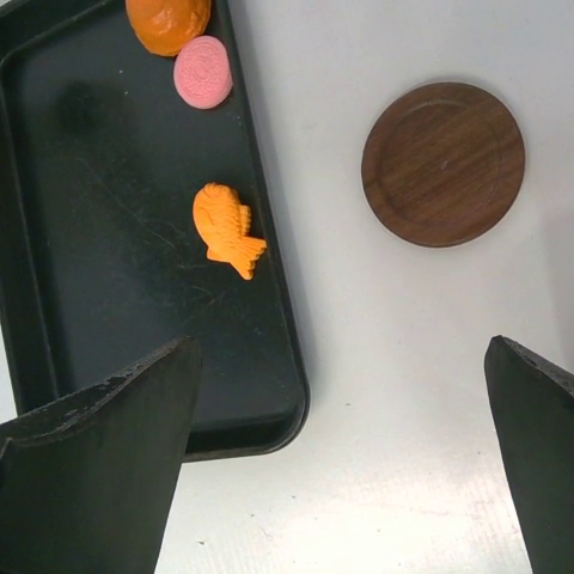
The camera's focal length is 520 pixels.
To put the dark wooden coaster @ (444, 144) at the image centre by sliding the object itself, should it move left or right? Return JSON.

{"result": "left"}

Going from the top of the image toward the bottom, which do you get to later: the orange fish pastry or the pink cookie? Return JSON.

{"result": "the orange fish pastry"}

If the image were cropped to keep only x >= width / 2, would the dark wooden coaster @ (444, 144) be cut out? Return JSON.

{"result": "no"}

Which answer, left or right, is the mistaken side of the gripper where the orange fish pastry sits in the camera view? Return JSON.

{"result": "right"}

